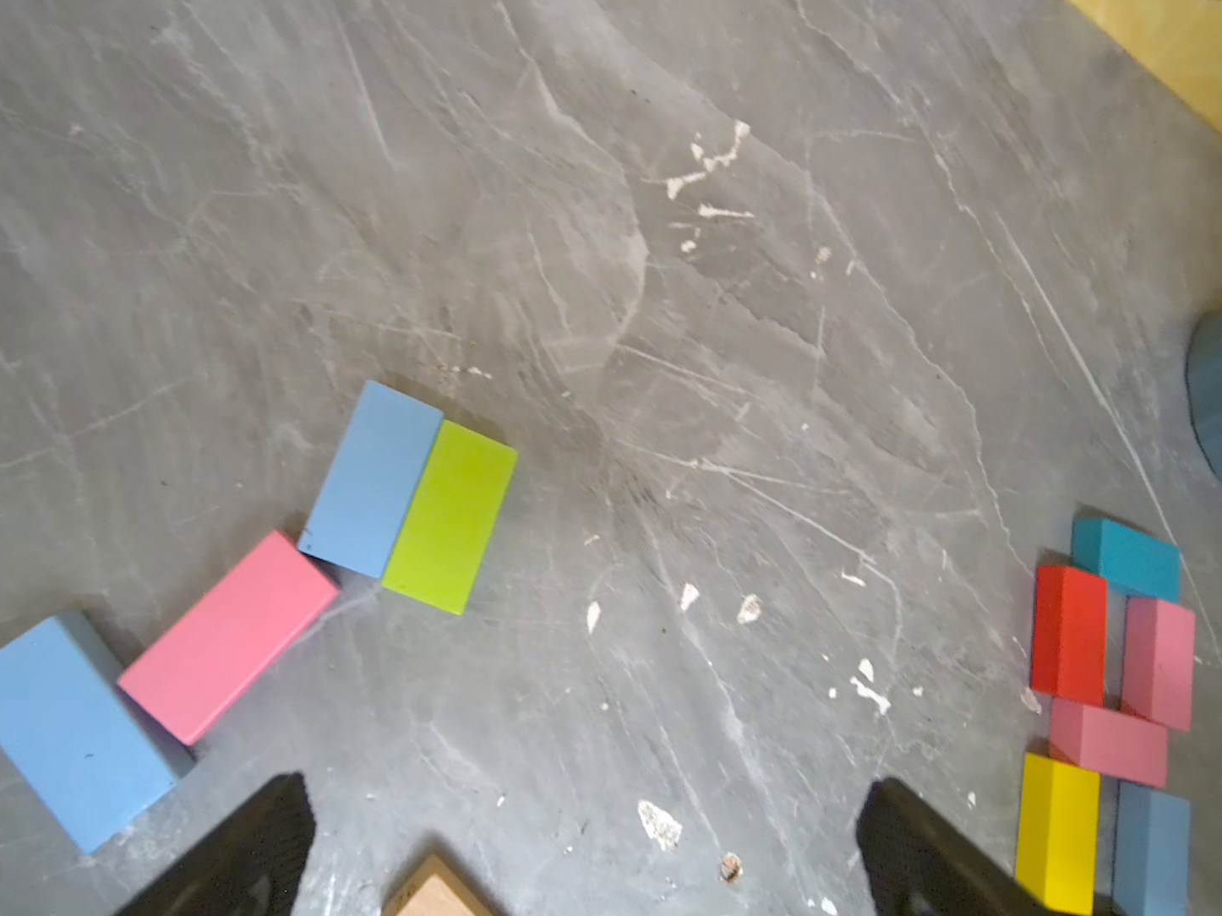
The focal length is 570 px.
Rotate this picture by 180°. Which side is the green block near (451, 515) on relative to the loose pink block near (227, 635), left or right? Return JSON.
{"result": "left"}
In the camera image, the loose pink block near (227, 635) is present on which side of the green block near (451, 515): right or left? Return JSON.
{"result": "left"}
